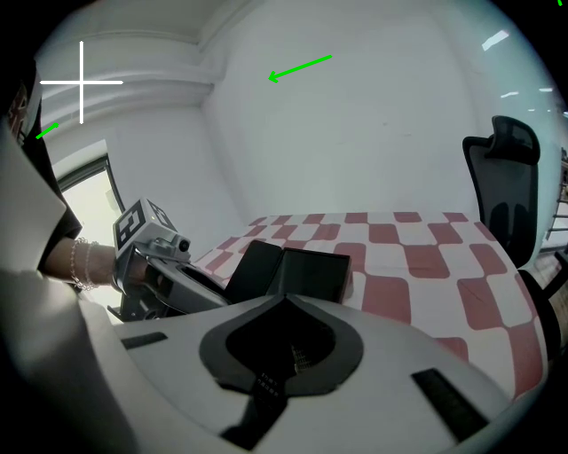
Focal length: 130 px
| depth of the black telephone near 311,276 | 4.6 in |
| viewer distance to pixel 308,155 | 34.8 in |
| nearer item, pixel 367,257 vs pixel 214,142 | pixel 367,257 |
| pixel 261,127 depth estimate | 36.3 in |
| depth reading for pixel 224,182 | 56.4 in |
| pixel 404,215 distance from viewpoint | 11.5 in |
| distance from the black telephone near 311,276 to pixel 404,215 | 13.8 in |
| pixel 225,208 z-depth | 57.5 in |
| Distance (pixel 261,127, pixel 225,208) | 37.2 in |
